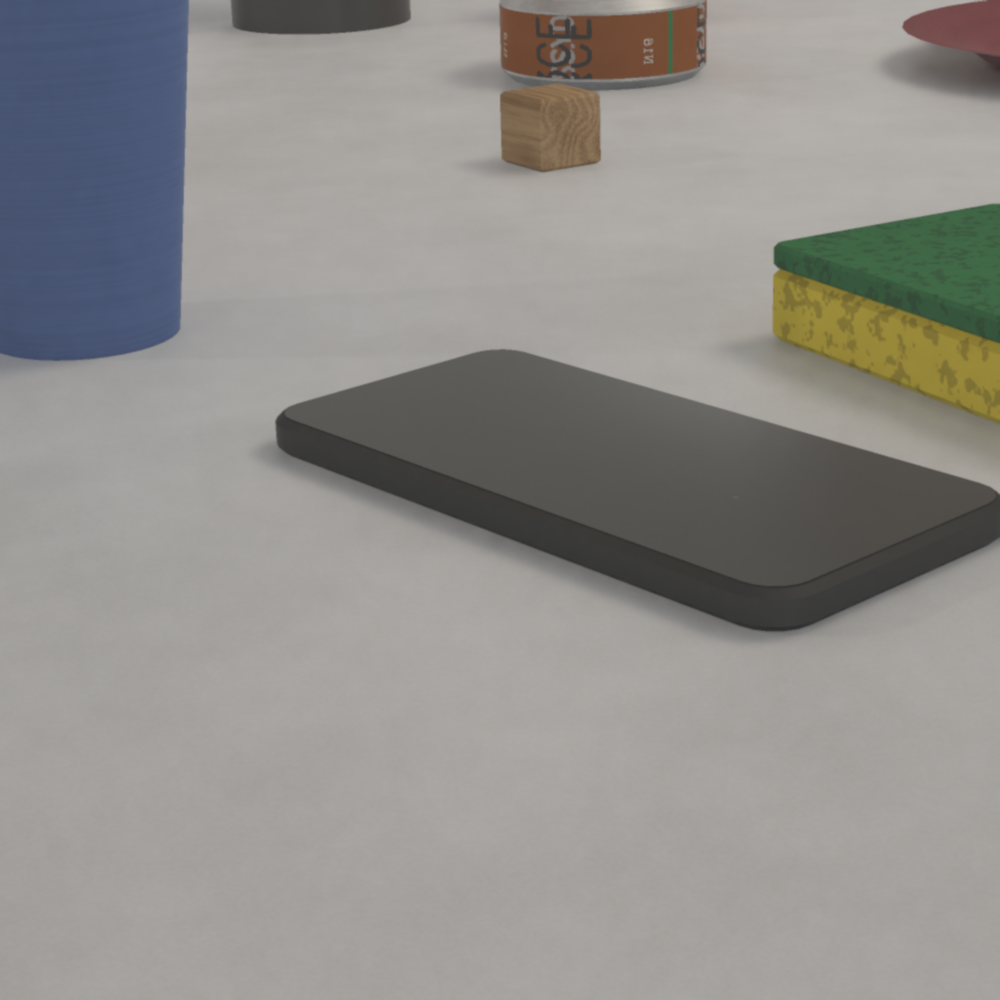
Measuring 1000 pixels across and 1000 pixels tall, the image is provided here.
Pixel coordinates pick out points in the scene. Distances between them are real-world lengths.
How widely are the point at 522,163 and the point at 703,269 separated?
14.8 cm

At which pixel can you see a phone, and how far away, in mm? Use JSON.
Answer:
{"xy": [648, 485], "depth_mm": 414}

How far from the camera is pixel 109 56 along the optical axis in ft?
1.65

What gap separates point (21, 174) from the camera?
511mm

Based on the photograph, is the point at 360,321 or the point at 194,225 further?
the point at 194,225

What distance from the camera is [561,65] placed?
859 millimetres

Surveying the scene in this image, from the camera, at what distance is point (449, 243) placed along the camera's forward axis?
633 mm

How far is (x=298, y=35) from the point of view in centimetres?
102.3

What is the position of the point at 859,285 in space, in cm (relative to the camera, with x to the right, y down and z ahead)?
(8.3, -4.9, 49.6)

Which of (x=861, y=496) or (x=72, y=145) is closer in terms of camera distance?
(x=861, y=496)

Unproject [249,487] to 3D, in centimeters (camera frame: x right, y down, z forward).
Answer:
(-5.1, -0.3, 44.3)

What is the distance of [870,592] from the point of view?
378 mm

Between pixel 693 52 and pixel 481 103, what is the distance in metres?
0.09

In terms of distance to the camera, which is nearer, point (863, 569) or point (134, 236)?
point (863, 569)

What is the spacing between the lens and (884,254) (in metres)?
0.51

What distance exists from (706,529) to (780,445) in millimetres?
49

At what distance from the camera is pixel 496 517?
41.1cm

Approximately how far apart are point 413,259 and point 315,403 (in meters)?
0.16
